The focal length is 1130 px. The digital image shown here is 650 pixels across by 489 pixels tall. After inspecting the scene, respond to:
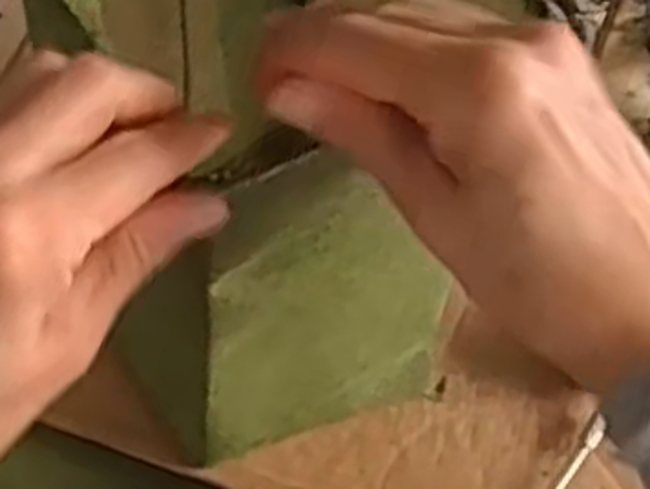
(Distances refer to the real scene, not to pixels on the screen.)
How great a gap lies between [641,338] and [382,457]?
0.948 ft

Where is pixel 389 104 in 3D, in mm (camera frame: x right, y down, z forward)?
(16, -35, 286)

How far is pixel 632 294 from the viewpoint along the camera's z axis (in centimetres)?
27.3

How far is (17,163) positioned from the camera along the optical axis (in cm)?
27.3

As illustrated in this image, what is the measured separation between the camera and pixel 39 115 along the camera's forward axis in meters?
0.278

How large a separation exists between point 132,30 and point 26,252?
0.230 meters

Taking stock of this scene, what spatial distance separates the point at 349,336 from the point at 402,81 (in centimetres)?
23.8

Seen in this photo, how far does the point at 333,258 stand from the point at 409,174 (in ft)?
0.415

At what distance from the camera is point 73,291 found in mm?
287

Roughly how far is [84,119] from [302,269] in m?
0.135

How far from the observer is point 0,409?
278 millimetres

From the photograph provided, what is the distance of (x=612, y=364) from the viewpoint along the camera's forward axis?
278 mm

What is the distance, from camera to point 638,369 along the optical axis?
27.6 centimetres

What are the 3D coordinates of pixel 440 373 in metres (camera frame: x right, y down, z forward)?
(0.058, 0.064, 0.576)

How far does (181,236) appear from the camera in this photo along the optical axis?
0.301 meters

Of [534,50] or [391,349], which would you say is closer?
[534,50]

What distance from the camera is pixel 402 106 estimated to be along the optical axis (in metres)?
0.284

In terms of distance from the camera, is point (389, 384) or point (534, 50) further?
point (389, 384)

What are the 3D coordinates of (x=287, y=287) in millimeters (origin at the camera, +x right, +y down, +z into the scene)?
(-14, 15, 411)

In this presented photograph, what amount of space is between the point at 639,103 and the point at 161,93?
0.407m
